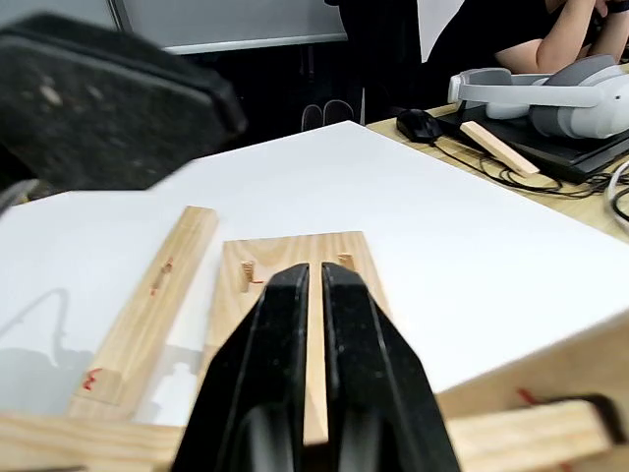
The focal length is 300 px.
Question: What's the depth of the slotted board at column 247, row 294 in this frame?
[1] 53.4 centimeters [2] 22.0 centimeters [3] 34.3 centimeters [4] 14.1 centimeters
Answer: [2]

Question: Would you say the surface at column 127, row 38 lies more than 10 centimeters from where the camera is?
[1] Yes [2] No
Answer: [2]

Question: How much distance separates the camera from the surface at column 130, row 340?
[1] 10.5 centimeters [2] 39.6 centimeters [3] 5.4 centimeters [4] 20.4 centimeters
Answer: [4]

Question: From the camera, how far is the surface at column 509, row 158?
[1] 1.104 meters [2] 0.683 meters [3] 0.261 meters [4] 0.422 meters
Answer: [4]

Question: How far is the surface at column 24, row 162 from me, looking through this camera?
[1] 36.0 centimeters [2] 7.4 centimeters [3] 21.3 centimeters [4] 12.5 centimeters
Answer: [2]

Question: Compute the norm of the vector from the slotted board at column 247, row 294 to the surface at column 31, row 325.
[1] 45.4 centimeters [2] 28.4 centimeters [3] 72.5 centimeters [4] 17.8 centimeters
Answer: [4]

